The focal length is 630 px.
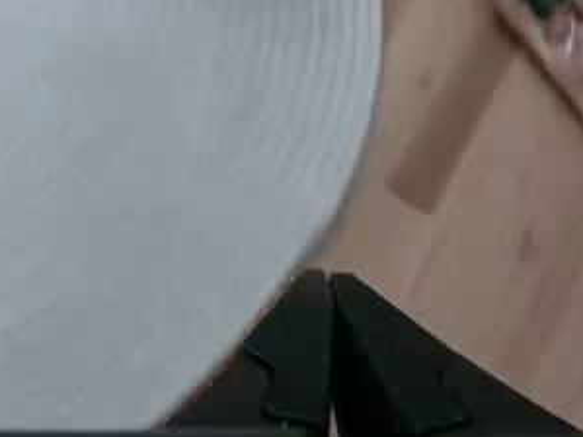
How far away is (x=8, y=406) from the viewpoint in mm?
188

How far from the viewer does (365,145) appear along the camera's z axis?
0.220m

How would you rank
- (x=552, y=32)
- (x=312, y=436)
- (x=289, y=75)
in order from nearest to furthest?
(x=312, y=436)
(x=289, y=75)
(x=552, y=32)

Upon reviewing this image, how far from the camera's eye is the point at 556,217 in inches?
9.13

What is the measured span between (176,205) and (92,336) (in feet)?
0.157

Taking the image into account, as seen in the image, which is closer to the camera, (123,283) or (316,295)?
(316,295)

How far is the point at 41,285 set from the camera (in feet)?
0.633

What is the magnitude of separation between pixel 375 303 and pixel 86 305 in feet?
0.418

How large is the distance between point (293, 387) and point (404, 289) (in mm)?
157

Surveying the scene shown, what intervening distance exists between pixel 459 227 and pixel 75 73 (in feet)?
0.460

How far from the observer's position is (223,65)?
21.0 cm

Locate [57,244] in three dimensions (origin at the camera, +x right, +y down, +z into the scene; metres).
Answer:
(-0.073, 0.008, 0.195)

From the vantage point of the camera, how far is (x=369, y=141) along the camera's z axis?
22.0 centimetres

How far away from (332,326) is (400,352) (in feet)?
0.038

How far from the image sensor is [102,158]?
200mm

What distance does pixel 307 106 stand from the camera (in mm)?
215

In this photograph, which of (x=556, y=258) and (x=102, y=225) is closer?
(x=102, y=225)

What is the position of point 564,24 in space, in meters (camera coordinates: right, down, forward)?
(0.103, -0.073, 0.237)

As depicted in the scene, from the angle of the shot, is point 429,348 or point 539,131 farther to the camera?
point 539,131

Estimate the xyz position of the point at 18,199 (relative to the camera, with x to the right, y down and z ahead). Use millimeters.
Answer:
(-85, -6, 194)

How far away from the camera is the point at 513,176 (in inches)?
9.05

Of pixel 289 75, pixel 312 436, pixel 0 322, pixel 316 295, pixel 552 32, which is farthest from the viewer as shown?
pixel 552 32

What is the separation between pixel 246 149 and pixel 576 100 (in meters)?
0.126
